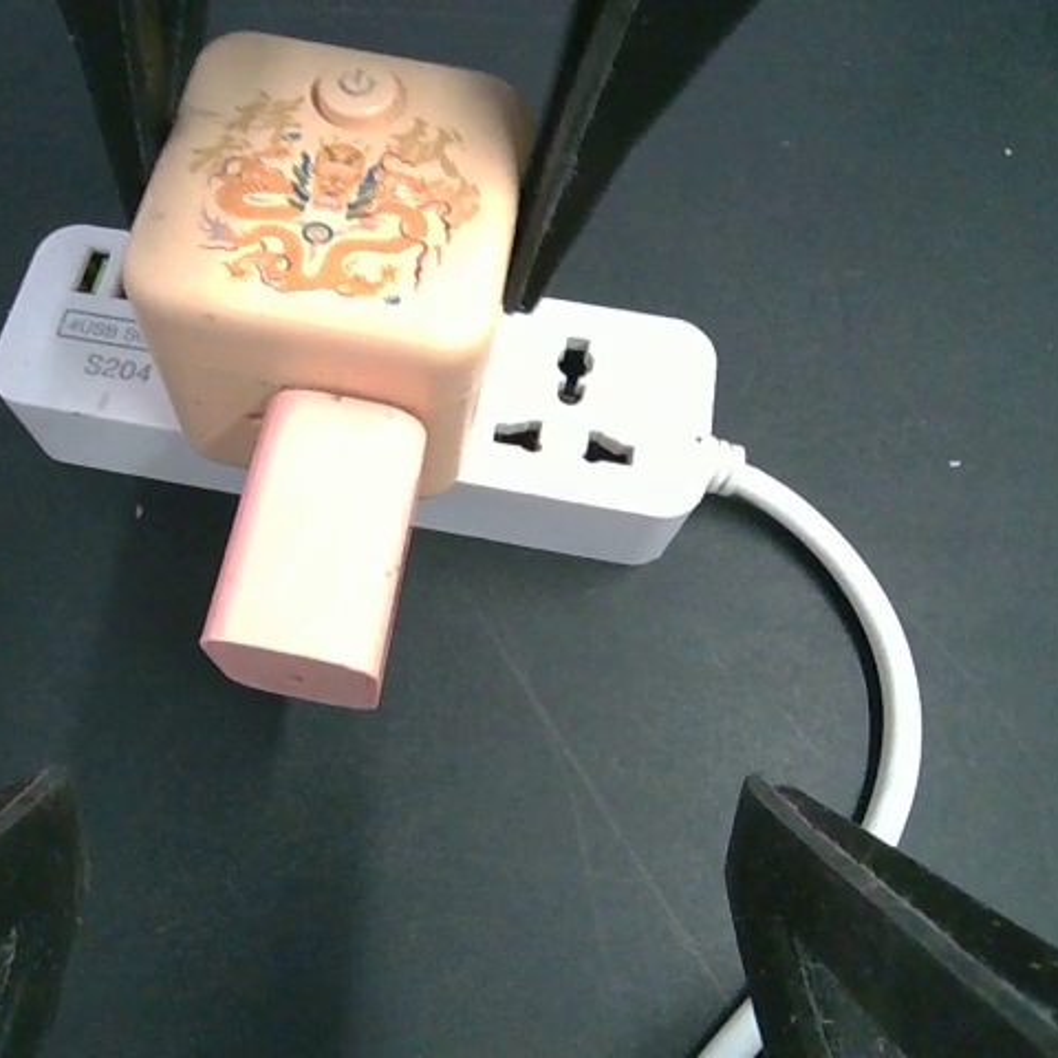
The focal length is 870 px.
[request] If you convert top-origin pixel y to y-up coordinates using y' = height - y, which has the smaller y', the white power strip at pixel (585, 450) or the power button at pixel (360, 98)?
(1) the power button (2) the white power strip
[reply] (2) the white power strip
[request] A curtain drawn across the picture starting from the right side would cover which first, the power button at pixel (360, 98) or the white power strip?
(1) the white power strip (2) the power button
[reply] (1) the white power strip
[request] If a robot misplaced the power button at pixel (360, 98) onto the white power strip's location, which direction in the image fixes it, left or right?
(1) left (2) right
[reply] (1) left
